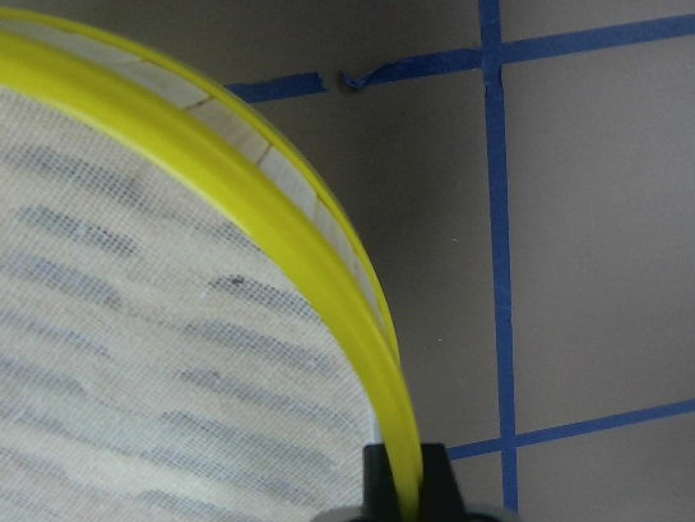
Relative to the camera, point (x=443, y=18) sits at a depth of 10.9in.
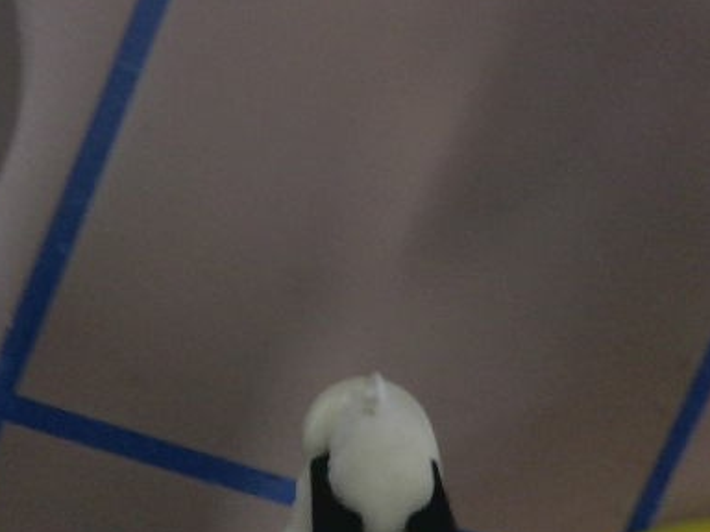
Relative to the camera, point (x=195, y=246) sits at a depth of 11.3in.
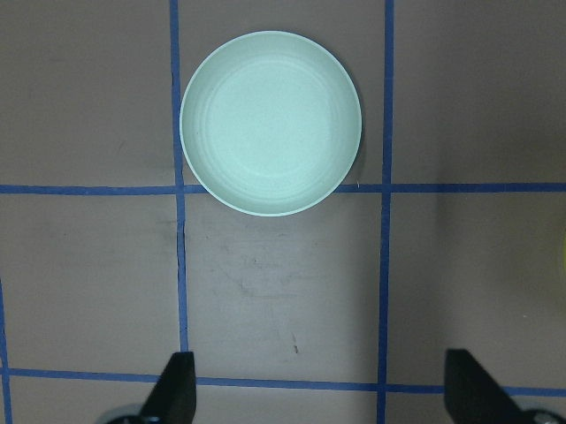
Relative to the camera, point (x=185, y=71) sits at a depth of 18.6in.
